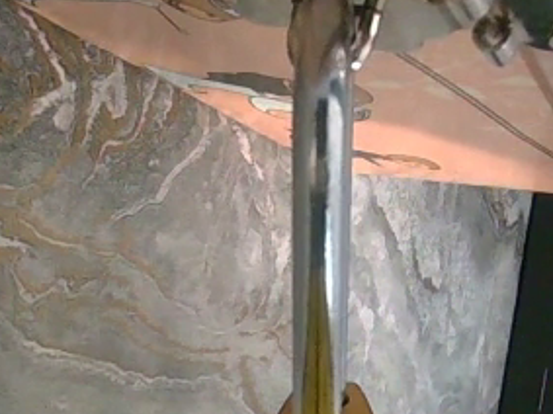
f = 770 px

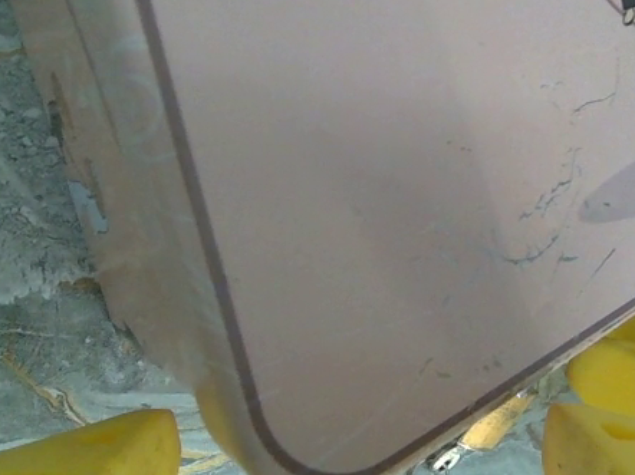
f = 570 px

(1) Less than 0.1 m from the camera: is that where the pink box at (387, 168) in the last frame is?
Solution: yes
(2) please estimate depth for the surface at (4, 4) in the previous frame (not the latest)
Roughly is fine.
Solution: roughly 0.11 m
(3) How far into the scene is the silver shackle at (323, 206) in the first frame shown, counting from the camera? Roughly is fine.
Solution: roughly 0.06 m
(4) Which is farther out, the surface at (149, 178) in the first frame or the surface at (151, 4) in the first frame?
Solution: the surface at (149, 178) in the first frame
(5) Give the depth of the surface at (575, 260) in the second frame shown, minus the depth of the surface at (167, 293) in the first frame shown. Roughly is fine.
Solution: -0.06 m
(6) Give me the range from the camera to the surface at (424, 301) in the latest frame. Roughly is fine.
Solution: roughly 0.07 m
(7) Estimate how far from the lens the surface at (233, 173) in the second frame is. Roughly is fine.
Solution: roughly 0.06 m
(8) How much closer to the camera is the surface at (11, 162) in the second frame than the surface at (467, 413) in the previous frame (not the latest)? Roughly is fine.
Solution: 0.22 m
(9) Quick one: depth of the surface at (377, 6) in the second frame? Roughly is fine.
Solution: roughly 0.07 m
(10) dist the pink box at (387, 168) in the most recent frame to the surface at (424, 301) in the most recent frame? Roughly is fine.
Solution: roughly 0.02 m
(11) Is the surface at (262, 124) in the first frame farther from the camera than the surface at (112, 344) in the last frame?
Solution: yes
